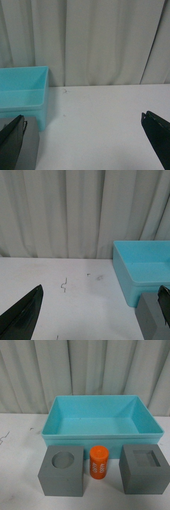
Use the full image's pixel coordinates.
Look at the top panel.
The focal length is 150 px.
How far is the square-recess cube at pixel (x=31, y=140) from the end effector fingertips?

0.235 m

